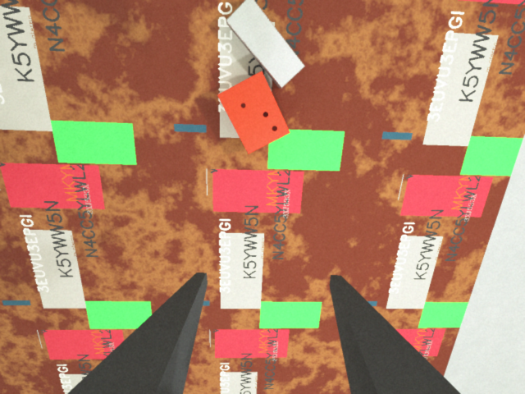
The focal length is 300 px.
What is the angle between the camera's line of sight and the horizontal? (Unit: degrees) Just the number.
70
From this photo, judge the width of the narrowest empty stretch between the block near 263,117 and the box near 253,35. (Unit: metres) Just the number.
0.005
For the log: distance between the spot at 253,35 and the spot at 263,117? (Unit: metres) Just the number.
0.076
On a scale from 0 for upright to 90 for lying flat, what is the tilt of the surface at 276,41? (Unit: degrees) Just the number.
90
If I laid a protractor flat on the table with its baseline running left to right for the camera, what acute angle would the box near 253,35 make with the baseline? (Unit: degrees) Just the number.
48
